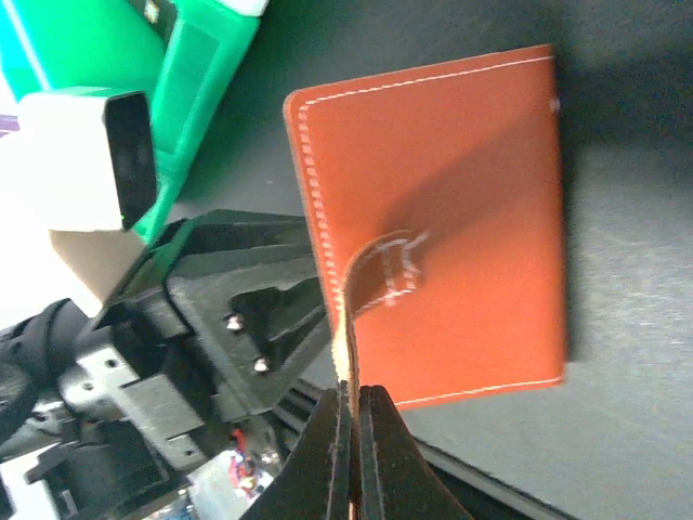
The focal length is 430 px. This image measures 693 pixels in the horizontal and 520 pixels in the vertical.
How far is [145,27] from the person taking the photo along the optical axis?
0.878 ft

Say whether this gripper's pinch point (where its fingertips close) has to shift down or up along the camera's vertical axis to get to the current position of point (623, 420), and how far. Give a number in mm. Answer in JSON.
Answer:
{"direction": "down", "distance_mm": 20}

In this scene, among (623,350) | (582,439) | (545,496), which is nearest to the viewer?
(623,350)

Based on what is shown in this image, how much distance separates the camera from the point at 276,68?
211 millimetres

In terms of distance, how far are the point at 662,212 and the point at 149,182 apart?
17.0cm

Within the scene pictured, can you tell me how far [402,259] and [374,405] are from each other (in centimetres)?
4.5

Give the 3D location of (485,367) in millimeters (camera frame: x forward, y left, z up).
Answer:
(126, -43, -32)

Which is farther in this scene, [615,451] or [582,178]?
[615,451]

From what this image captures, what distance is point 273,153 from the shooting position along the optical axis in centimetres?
23.7

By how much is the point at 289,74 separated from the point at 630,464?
0.697 ft

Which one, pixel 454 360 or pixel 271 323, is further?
pixel 271 323

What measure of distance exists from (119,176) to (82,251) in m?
0.031

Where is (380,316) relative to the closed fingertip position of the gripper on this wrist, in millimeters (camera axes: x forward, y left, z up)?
(24, -8, 18)

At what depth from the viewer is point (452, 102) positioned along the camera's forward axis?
0.340 ft

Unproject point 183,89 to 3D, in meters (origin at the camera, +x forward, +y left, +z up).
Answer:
(0.203, 0.077, 0.083)

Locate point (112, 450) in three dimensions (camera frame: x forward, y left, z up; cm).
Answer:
(18.0, 9.9, -8.1)

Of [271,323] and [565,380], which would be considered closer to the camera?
[565,380]

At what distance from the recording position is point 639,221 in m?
0.118

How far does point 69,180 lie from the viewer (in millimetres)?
132

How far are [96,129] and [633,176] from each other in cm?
15.5

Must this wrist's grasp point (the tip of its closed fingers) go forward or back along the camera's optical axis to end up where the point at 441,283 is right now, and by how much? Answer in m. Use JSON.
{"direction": "forward", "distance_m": 0.020}

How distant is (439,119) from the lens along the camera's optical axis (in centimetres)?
10.5

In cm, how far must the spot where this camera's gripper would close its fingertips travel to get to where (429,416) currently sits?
13.1

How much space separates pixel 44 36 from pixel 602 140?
27.9cm

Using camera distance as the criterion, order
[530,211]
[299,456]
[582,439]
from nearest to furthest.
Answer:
[299,456]
[530,211]
[582,439]

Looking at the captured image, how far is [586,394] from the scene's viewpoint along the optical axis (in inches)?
5.80

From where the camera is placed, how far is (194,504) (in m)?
0.604
